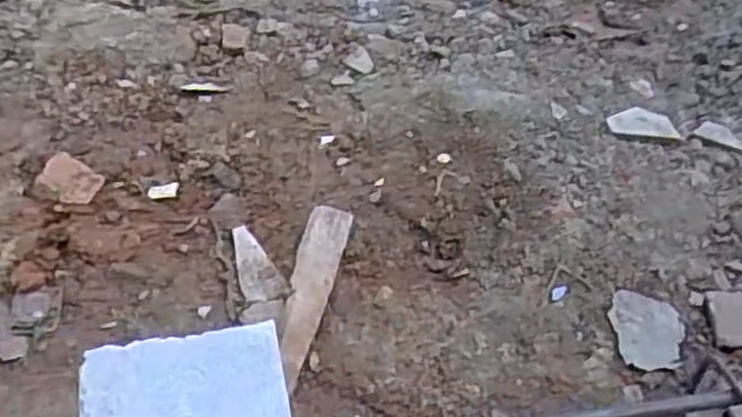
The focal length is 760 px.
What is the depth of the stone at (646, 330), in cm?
65.1
